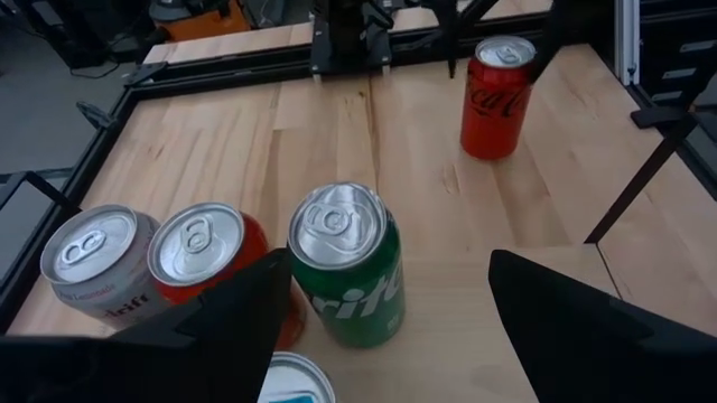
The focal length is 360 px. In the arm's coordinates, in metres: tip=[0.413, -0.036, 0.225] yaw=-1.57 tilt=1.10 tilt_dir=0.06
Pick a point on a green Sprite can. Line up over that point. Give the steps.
Green Sprite can: at (348, 269)
Going straight down, the gripper lands: below the picture
Offset right in the picture ≈ -0.023 m
Offset up in the picture ≈ 0.038 m
Picture right, in the arm's axes = (cos(yaw), sin(yaw)) = (cos(-1.57), sin(-1.57)) = (0.001, -1.000)
Picture up, in the arm's axes = (-sin(yaw), cos(yaw)) = (1.000, 0.001)
Move = offset right × picture right + offset up × picture up = -0.023 × (0.001, -1.000) + 0.038 × (1.000, 0.001) = (0.038, 0.023) m
Target = tip + move = (0.413, -0.036) + (0.038, 0.023) = (0.451, -0.013) m
Distance to move = √(0.038² + 0.023²) = 0.044 m
Lined up before the move (within 0.02 m)? 0.044 ≥ 0.02, so no
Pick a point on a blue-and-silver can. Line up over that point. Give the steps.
Blue-and-silver can: at (300, 384)
Going straight down, the gripper lands: below the picture
Offset right in the picture ≈ -0.039 m
Offset up in the picture ≈ -0.018 m, after correcting for the viewing angle (in raw pixels, the point is above the landing spot)
Picture right, in the arm's axes = (cos(yaw), sin(yaw)) = (cos(-1.57), sin(-1.57)) = (0.001, -1.000)
Picture up, in the arm's axes = (-sin(yaw), cos(yaw)) = (1.000, 0.001)
Move = offset right × picture right + offset up × picture up = -0.039 × (0.001, -1.000) + (-0.018) × (1.000, 0.001) = (-0.018, 0.039) m
Target = tip + move = (0.413, -0.036) + (-0.018, 0.039) = (0.395, 0.003) m
Distance to move = √((-0.018)² + 0.039²) = 0.043 m
Lined up before the move (within 0.02 m)? 0.043 ≥ 0.02, so no
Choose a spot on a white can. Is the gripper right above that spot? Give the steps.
White can: at (95, 263)
Going straight down, the gripper lands: below the picture
Offset right in the picture ≈ -0.165 m
Offset up in the picture ≈ 0.051 m
Picture right, in the arm's axes = (cos(yaw), sin(yaw)) = (cos(-1.57), sin(-1.57)) = (0.001, -1.000)
Picture up, in the arm's axes = (-sin(yaw), cos(yaw)) = (1.000, 0.001)
Move = offset right × picture right + offset up × picture up = -0.165 × (0.001, -1.000) + 0.051 × (1.000, 0.001) = (0.051, 0.165) m
Target = tip + move = (0.413, -0.036) + (0.051, 0.165) = (0.464, 0.129) m
Distance to move = √(0.051² + 0.165²) = 0.173 m
Lined up (within 0.02 m)? 0.173 ≥ 0.02, so no
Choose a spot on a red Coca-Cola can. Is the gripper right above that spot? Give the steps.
Red Coca-Cola can: at (499, 94)
Going straight down, the gripper lands: below the picture
Offset right in the picture ≈ 0.111 m
Offset up in the picture ≈ 0.255 m
Picture right, in the arm's axes = (cos(yaw), sin(yaw)) = (cos(-1.57), sin(-1.57)) = (0.001, -1.000)
Picture up, in the arm's axes = (-sin(yaw), cos(yaw)) = (1.000, 0.001)
Move = offset right × picture right + offset up × picture up = 0.111 × (0.001, -1.000) + 0.255 × (1.000, 0.001) = (0.255, -0.111) m
Target = tip + move = (0.413, -0.036) + (0.255, -0.111) = (0.668, -0.147) m
Distance to move = √(0.255² + (-0.111)²) = 0.278 m
Lined up (within 0.02 m)? 0.278 ≥ 0.02, so no
